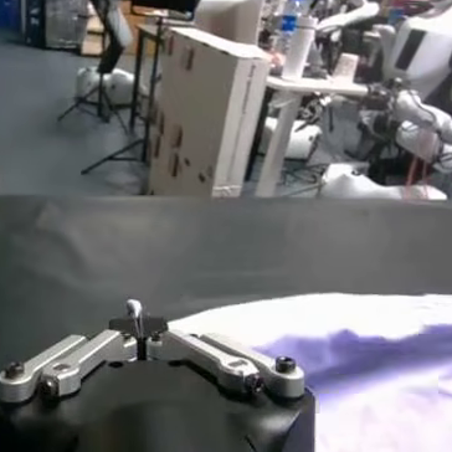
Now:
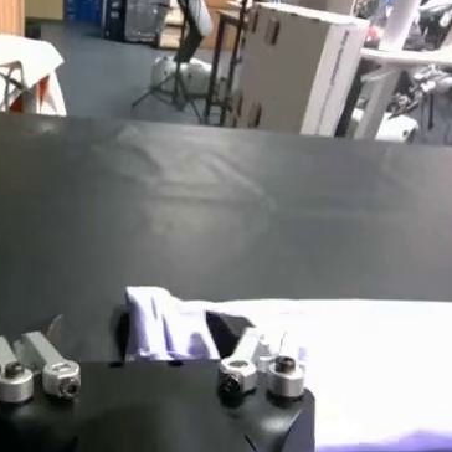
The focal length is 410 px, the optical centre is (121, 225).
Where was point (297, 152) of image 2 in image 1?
[211, 220]
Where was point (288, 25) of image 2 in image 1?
[201, 54]
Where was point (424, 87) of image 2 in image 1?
[322, 102]
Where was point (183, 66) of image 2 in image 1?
[106, 77]
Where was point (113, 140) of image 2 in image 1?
[33, 226]
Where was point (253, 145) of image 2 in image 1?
[171, 218]
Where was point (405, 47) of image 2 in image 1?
[304, 75]
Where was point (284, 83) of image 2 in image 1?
[201, 109]
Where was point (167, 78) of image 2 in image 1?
[91, 91]
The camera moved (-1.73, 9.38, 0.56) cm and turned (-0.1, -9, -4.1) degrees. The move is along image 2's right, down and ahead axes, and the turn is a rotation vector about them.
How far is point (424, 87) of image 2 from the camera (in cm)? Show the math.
In image 1: (322, 102)
Lens distortion: small
Corrected for the turn = (322, 102) rotated by (0.1, 9, 4.1) degrees = (419, 108)
Parallax in y = 108 - 87 = 21 px
Pixels from centre = 108 - 225 = -117 px
Depth = (focal length * move down - pixels from centre * move ahead) / parallax = (410 * 9.38 - (-117) * 0.56) / 21 = (3845.8 - (-65.52)) / 21 = 3911.32 / 21 = 186.3 cm
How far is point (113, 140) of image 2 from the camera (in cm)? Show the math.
In image 1: (33, 226)
Lens distortion: small
Corrected for the turn = (33, 226) rotated by (0.1, 9, 4.1) degrees = (99, 221)
Parallax in y = 221 - 140 = 81 px
Pixels from centre = 221 - 225 = -4 px
Depth = (focal length * move down - pixels from centre * move ahead) / parallax = (410 * 9.38 - (-4) * 0.56) / 81 = (3845.8 - (-2.24)) / 81 = 3848.04 / 81 = 47.5 cm
